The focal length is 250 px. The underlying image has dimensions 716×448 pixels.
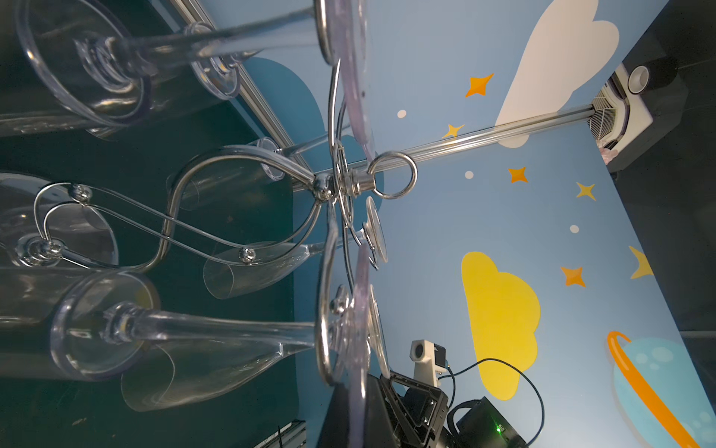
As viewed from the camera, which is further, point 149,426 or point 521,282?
point 521,282

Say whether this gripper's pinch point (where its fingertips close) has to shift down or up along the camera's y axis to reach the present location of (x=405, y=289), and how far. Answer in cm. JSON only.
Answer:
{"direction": "down", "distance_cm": 6.0}

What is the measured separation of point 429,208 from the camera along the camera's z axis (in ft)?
2.591

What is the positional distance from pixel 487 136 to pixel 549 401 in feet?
2.247

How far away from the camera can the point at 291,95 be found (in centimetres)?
61.0

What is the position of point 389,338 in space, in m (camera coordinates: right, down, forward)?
(0.106, 0.236, 0.726)

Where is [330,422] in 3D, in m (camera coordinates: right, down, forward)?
(-0.006, 0.044, 0.069)

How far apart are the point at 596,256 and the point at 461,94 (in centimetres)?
52.3

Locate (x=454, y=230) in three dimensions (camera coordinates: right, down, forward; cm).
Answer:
(30.6, -5.3, 75.3)

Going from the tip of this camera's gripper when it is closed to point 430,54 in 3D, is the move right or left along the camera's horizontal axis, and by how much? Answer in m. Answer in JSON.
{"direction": "right", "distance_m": 0.172}

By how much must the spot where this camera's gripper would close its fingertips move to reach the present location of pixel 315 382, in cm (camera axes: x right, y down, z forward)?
(-10.7, 30.9, 64.2)

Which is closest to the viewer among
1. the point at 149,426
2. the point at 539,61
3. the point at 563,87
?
the point at 149,426

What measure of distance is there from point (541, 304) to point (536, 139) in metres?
0.460

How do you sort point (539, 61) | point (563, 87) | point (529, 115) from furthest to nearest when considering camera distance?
point (529, 115)
point (563, 87)
point (539, 61)

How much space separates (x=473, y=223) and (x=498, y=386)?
40.8 cm

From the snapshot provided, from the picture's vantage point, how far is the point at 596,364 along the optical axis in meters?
0.594

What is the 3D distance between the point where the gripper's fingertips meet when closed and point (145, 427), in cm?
38.8

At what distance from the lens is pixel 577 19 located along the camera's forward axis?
1.660 feet

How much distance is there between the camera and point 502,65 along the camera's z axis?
58.3 cm

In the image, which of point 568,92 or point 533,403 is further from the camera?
point 568,92

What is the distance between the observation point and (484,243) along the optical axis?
2.370ft

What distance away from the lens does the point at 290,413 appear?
0.665 m

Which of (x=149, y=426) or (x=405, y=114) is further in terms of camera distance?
(x=405, y=114)

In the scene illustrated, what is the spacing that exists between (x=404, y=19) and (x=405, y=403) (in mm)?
612

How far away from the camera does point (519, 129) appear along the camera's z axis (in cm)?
75.2

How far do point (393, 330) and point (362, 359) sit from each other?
27.45 inches

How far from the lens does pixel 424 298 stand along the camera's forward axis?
2.391 ft
